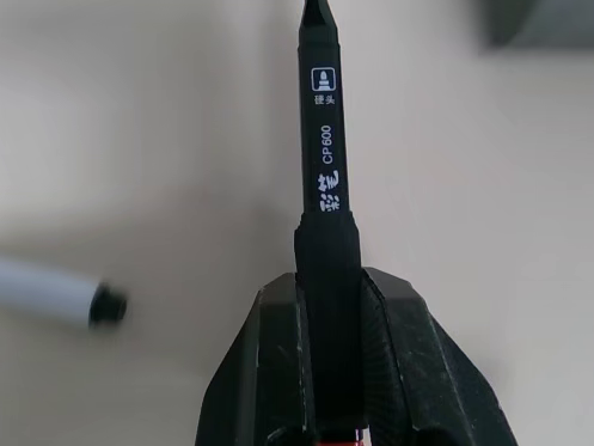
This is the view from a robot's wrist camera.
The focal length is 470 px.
what depth is the surface at (209, 19) at
(a) 12.6 centimetres
(b) 23.3 centimetres
(c) 6.8 centimetres
(d) 43.1 centimetres
Answer: a
What's the distance from my viewpoint to the surface at (79, 246)?
(a) 3.1 centimetres
(b) 5.7 centimetres
(c) 10.7 centimetres
Answer: c
So how far away from us is the surface at (257, 83) in this picture?
(a) 20.6 centimetres
(b) 12.2 centimetres
(c) 7.2 centimetres
(d) 4.2 centimetres
Answer: b
If you stretched a string from the surface at (79, 246) straight to the surface at (257, 83), how long would it be?
(a) 28.4 centimetres
(b) 5.9 centimetres
(c) 2.7 centimetres
(d) 12.9 centimetres
Answer: b
I'd like the distance from the camera to the surface at (8, 244).
(a) 10.6 centimetres
(b) 22.9 centimetres
(c) 7.2 centimetres
(d) 15.6 centimetres
Answer: a
